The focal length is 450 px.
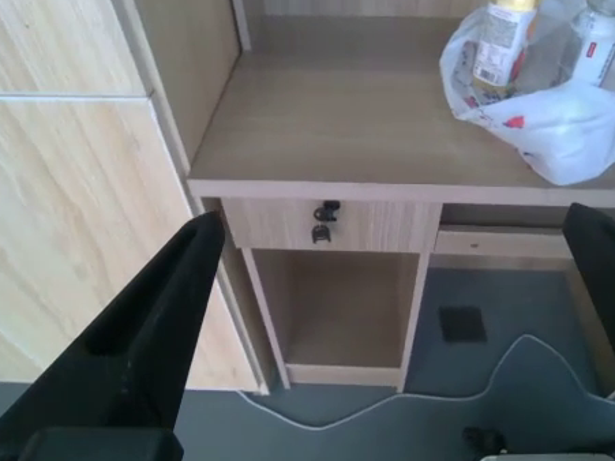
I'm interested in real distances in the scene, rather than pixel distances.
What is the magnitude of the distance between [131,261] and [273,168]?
26.3cm

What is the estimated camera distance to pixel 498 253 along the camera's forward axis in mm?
598

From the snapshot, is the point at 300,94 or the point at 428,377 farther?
the point at 428,377

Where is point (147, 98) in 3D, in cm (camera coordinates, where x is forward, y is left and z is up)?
(46.7, 15.7, 13.0)

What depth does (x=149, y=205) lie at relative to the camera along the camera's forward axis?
1.882ft

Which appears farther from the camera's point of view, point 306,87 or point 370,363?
point 370,363

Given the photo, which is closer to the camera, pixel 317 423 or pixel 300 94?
pixel 300 94

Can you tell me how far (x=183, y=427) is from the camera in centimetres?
99.3

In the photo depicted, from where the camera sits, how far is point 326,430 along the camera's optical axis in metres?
0.97

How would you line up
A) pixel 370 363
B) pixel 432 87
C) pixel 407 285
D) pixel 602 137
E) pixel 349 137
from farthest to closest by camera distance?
1. pixel 370 363
2. pixel 407 285
3. pixel 432 87
4. pixel 349 137
5. pixel 602 137

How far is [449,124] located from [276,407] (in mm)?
725

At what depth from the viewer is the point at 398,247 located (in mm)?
612

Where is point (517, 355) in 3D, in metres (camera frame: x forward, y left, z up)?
(1.034, -0.502, -0.299)

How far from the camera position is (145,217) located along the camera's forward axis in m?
0.59

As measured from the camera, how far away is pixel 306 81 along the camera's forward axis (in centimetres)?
66.6

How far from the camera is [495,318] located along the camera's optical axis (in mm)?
1095

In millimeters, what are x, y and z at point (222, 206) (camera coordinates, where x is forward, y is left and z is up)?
(626, 113, 32)

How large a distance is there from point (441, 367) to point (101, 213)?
0.80 metres

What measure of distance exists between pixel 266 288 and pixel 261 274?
51 millimetres

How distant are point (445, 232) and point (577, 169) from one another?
0.569ft

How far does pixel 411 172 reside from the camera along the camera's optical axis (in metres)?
0.53

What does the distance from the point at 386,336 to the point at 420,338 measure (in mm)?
154

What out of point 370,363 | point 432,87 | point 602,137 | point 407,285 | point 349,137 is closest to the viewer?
point 602,137
